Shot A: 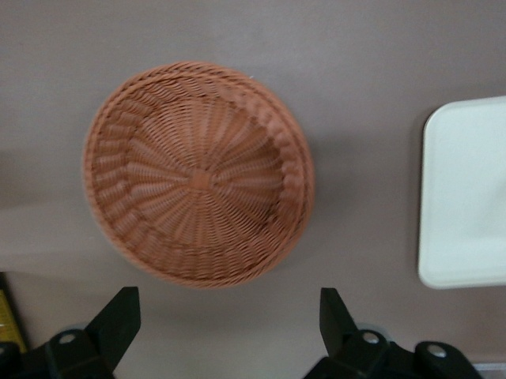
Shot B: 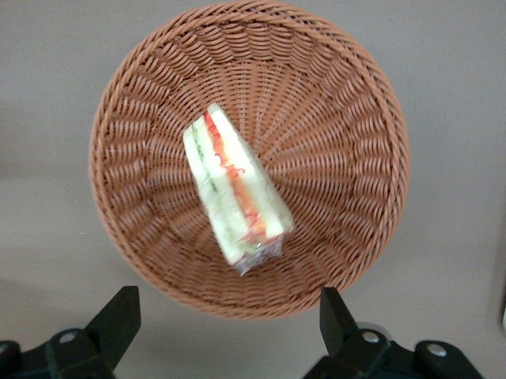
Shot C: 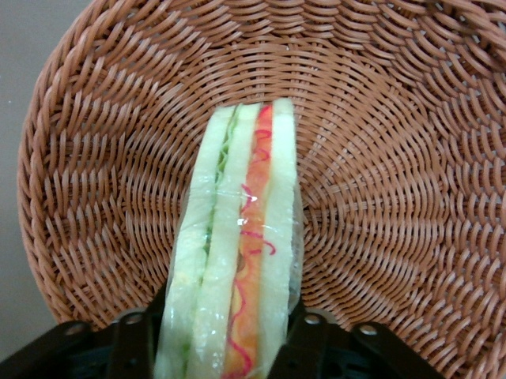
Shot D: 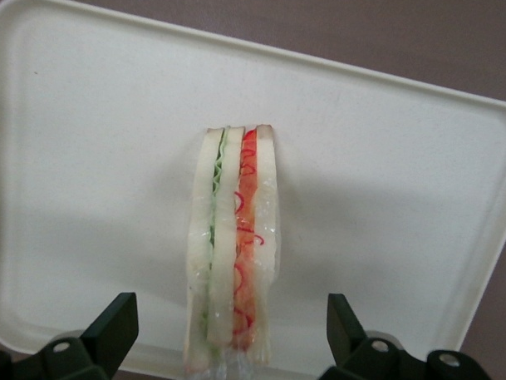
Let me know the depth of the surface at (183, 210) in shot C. 13.8 cm
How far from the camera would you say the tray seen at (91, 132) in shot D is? 23.2 cm
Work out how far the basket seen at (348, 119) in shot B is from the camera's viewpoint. 30.4 cm
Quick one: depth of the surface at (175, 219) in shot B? 33.6 cm
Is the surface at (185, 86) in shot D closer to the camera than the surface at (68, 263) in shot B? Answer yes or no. Yes
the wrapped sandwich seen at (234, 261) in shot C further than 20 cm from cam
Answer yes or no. No
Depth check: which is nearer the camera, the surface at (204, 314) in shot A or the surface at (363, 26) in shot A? The surface at (363, 26) in shot A
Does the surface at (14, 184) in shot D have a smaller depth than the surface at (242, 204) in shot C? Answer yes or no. No
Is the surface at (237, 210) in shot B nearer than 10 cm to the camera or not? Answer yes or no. No
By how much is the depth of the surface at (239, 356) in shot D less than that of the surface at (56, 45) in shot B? 14.1 cm
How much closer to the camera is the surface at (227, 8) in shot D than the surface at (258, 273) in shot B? 12.4 cm
